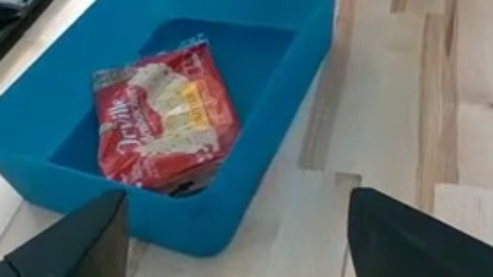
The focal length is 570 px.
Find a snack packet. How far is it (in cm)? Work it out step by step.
Location: (158, 122)
Endpoints: (98, 149), (230, 103)
Size in the image = sqrt((230 - 98)^2 + (149 - 103)^2) = 140 px
Physical size ≈ 10.0 cm
Depth = focal length * physical size / size in the image = 570 * 10.0 / 140 = 40.7 cm
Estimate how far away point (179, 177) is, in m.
0.365
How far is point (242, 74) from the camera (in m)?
0.466
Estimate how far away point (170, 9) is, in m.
0.543
